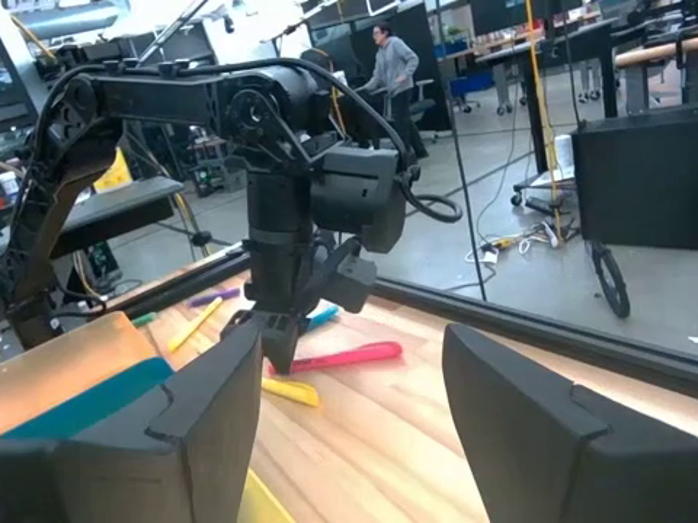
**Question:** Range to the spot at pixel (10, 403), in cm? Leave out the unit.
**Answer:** 51.2

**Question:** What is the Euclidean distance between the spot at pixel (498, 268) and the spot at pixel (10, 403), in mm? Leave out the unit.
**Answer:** 2108

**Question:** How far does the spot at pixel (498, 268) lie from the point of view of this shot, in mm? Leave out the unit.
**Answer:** 2306

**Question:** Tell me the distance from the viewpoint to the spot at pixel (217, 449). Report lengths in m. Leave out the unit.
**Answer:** 0.068

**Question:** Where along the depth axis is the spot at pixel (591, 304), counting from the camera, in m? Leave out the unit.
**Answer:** 1.821

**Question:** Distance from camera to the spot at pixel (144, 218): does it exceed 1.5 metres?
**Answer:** No

